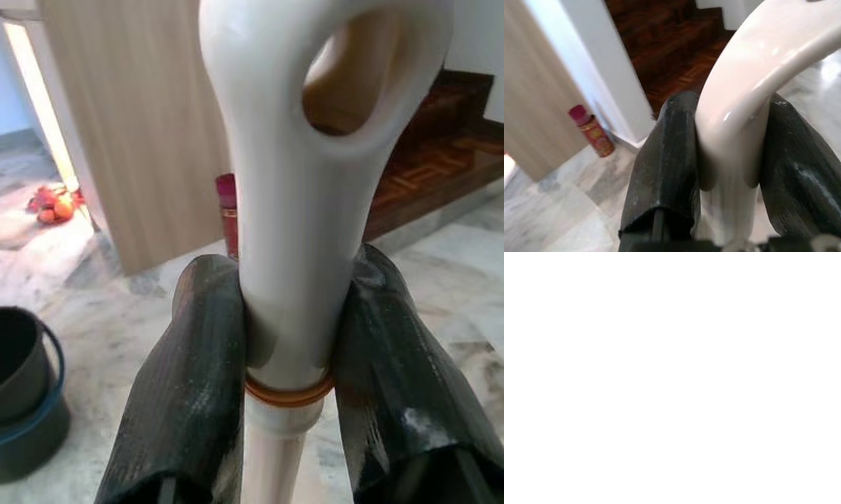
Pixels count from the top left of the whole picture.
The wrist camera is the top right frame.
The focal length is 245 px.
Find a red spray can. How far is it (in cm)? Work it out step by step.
Pixel: (592, 129)
Opposite edges: (584, 136), (600, 124)
Span in the image = sqrt((600 - 584)^2 + (136 - 124)^2) = 20 px
Physical span ≈ 9.6 cm
Distance from the camera = focal length * physical span / span in the image = 245 * 9.6 / 20 = 117.6 cm
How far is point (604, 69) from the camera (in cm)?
96.2
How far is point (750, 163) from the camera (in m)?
0.067
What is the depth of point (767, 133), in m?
0.067
